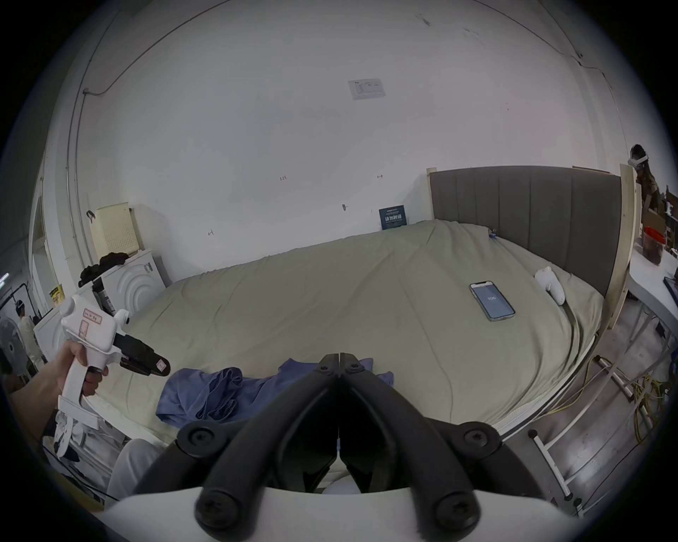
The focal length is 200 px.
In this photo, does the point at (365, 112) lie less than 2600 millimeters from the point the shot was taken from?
yes
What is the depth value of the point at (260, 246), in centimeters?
132.7
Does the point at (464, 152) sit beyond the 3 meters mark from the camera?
no
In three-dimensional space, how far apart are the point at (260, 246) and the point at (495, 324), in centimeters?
136.3
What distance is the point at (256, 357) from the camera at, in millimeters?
402
